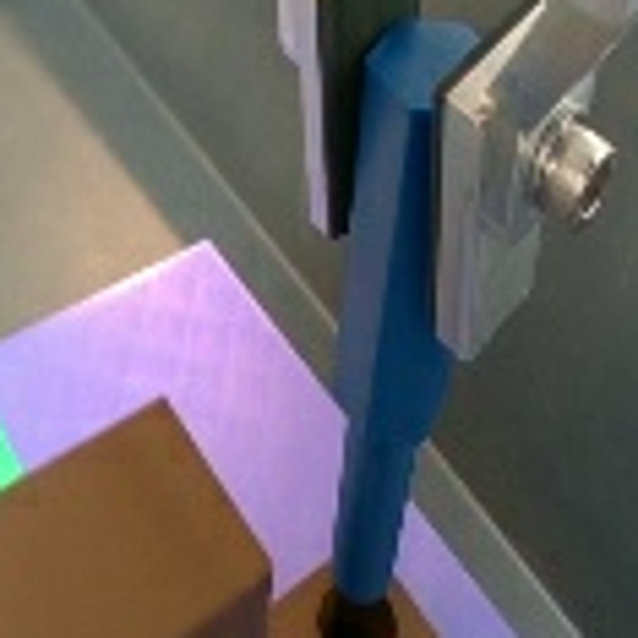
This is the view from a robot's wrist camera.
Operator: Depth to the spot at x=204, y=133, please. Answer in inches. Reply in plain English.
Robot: Roughly 15.8 inches from the viewpoint.
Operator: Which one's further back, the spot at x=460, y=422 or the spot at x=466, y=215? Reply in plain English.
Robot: The spot at x=460, y=422.
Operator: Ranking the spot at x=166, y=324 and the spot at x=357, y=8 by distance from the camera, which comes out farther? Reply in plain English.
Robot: the spot at x=166, y=324
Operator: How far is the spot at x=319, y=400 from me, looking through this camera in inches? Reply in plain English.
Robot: Maybe 9.9 inches.
